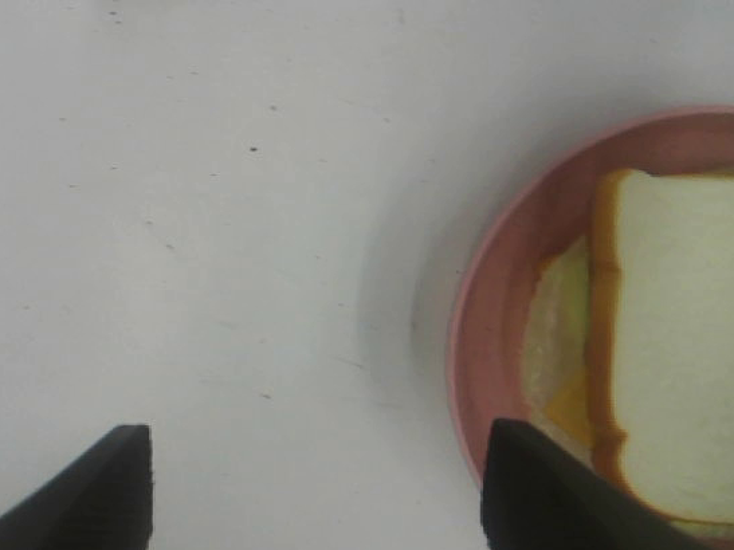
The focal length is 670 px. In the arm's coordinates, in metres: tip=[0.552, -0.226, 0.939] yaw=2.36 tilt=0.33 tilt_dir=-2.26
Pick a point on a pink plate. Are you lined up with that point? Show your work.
Pink plate: at (471, 364)
Where the gripper would land: (319, 351)
Offset right in the picture ≈ 0.065 m
Offset up in the picture ≈ -0.003 m
Picture right, in the arm's axes = (cos(yaw), sin(yaw)) = (cos(2.36), sin(2.36)) = (-0.710, 0.704)
Picture up, in the arm's axes = (-sin(yaw), cos(yaw)) = (-0.704, -0.710)
Move = offset right * picture right + offset up * picture up = 0.065 * (-0.710, 0.704) + (-0.003) * (-0.704, -0.710) = (-0.044, 0.048) m
Target = tip + move = (0.552, -0.226) + (-0.044, 0.048) = (0.508, -0.178) m
Distance to move = sqrt((-0.044)^2 + 0.048^2) = 0.065 m
Lined up (within 0.02 m)? 0.065 >= 0.02, so no
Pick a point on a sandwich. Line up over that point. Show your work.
Sandwich: at (679, 349)
Where the gripper would land: (319, 351)
Offset right in the picture ≈ 0.131 m
Offset up in the picture ≈ 0.009 m
Picture right, in the arm's axes = (cos(yaw), sin(yaw)) = (cos(2.36), sin(2.36)) = (-0.710, 0.704)
Picture up, in the arm's axes = (-sin(yaw), cos(yaw)) = (-0.704, -0.710)
Move = offset right * picture right + offset up * picture up = 0.131 * (-0.710, 0.704) + 0.009 * (-0.704, -0.710) = (-0.099, 0.086) m
Target = tip + move = (0.552, -0.226) + (-0.099, 0.086) = (0.453, -0.140) m
Distance to move = sqrt((-0.099)^2 + 0.086^2) = 0.131 m
Lined up before moving (within 0.02 m)? 0.131 >= 0.02, so no
